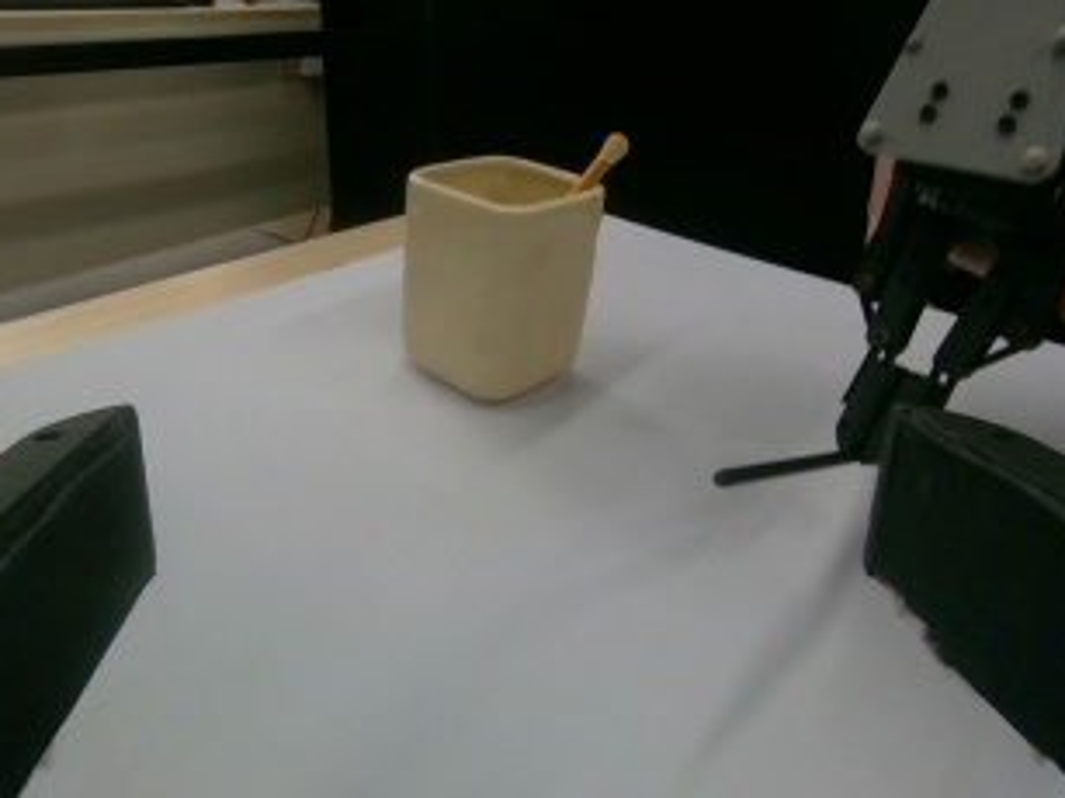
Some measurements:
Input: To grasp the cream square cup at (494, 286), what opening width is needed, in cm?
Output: 9.8 cm
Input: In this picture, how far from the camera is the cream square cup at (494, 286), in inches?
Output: 14.5 in
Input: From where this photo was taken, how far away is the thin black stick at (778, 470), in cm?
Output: 36.6 cm
